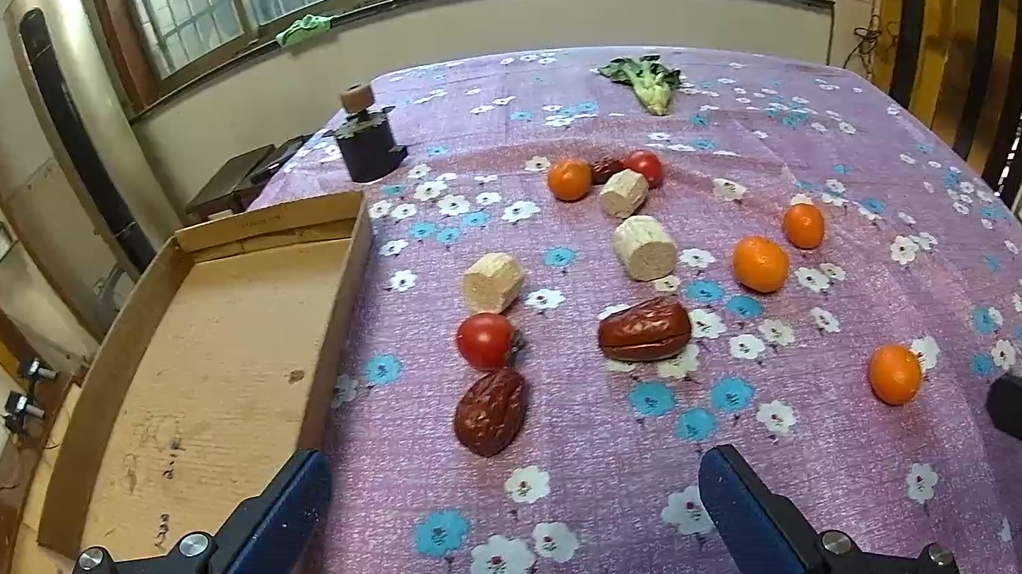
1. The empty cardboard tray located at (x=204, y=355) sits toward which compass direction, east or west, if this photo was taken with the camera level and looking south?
East.
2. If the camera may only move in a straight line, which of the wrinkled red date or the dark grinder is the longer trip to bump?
The dark grinder.
